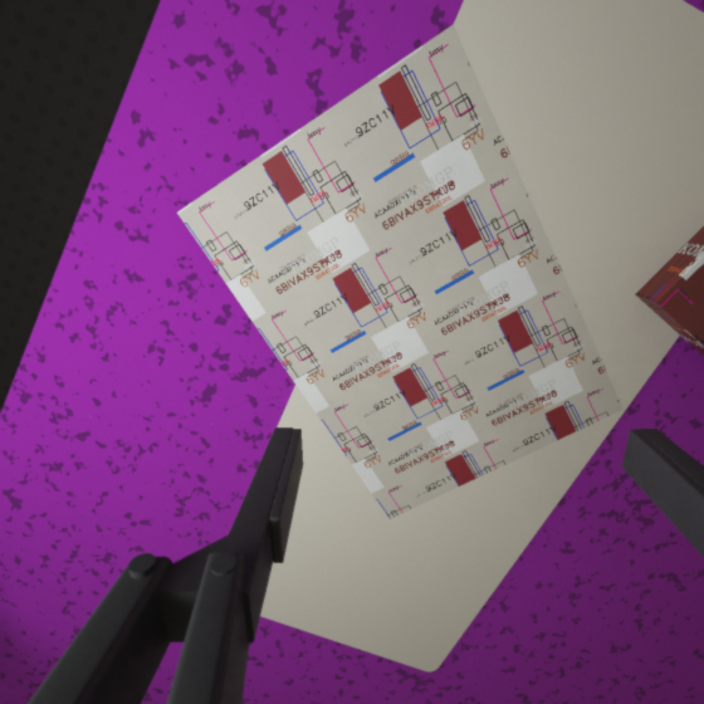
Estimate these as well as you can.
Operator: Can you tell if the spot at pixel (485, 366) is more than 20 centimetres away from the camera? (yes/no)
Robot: yes
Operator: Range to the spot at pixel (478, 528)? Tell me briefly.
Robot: Approximately 39.3 centimetres.
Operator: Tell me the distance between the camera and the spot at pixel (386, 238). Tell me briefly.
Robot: The spot at pixel (386, 238) sits about 31.1 centimetres away.
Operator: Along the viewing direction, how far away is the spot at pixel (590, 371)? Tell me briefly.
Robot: Maybe 34.2 centimetres.
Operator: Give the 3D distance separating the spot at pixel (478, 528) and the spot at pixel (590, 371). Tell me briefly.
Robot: 16.5 centimetres or so.
